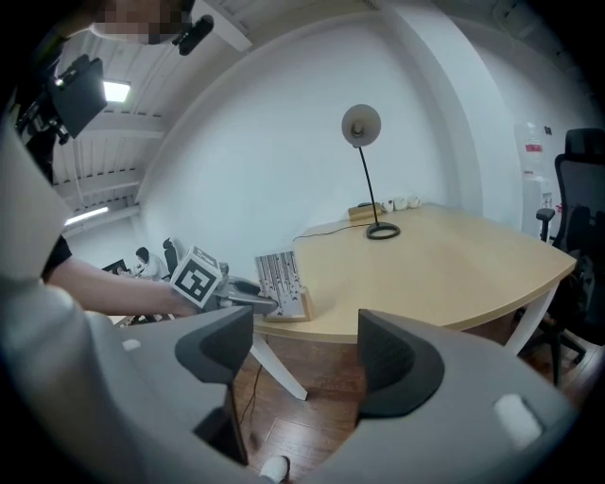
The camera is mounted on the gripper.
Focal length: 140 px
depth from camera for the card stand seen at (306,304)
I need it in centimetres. 26.2 centimetres
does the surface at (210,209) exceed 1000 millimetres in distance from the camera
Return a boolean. true
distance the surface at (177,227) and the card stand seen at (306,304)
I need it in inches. 111.3 inches
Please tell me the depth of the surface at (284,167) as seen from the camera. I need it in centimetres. 113.0 centimetres
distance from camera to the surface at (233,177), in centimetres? 131.6 centimetres
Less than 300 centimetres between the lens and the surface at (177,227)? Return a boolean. true
